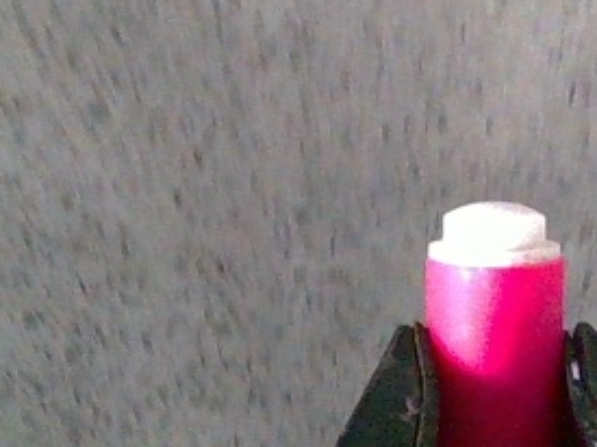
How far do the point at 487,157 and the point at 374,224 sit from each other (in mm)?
30

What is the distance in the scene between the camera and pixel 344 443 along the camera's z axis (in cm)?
7.9

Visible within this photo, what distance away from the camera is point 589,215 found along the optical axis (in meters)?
0.187

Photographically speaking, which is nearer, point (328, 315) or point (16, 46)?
point (328, 315)

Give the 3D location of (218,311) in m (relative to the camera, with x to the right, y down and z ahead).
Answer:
(-0.016, 0.018, 0.183)

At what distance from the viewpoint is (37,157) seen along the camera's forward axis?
0.636 ft

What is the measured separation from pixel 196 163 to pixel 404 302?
5.5 cm

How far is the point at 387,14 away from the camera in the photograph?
204 mm

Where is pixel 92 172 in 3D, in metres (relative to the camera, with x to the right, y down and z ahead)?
(-0.044, -0.011, 0.193)

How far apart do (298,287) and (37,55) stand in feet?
0.264

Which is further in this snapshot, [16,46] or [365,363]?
[16,46]

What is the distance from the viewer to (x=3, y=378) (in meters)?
0.180

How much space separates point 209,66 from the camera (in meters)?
0.200

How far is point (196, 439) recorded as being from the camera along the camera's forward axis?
0.176 metres

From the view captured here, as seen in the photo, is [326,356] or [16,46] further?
[16,46]

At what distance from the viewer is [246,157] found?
19.3 centimetres

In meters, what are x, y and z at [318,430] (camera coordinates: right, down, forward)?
(0.004, 0.041, 0.176)

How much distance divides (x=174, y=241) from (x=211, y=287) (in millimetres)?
13

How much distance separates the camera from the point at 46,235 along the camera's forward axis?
18.8 cm

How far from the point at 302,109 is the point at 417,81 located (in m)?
0.028

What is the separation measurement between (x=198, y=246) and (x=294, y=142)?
31mm
